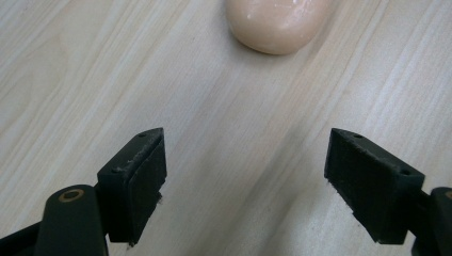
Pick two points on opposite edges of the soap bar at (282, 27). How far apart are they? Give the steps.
Physical size ≈ 4.7 cm
Opposite edges: (229, 27), (319, 27)
Apparent size = 319 − 229 = 90 px
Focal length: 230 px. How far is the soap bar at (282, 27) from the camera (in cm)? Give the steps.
Depth = focal length × physical size ÷ apparent size = 230 × 4.7 ÷ 90 = 12.0 cm
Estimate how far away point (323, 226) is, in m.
0.122
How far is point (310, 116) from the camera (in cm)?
13.1
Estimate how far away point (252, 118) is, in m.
0.133
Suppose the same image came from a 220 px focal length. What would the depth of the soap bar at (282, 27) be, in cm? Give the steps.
Depth = focal length × physical size ÷ apparent size = 220 × 4.7 ÷ 90 = 11.5 cm
